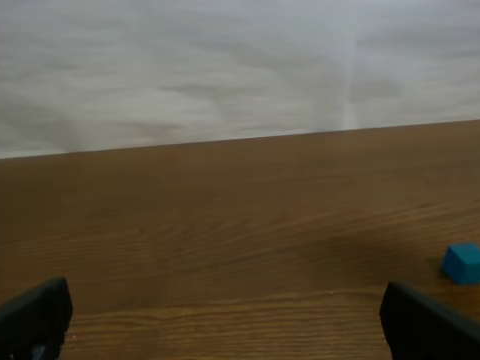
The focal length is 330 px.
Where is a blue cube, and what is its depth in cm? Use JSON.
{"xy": [466, 262], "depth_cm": 29.5}
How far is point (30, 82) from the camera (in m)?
0.54
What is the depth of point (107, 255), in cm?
36.7
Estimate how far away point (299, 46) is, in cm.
56.5
